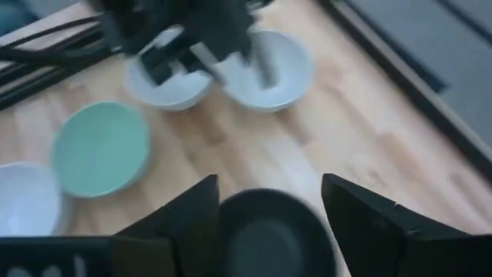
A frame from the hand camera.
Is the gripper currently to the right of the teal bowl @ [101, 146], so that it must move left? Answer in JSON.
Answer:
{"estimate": true}
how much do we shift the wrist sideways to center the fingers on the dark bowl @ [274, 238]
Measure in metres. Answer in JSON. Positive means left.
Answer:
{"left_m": -0.024}
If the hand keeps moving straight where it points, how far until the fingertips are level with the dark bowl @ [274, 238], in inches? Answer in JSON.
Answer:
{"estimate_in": 6.3}
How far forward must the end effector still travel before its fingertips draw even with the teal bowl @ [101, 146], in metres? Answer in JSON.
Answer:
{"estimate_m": 0.297}
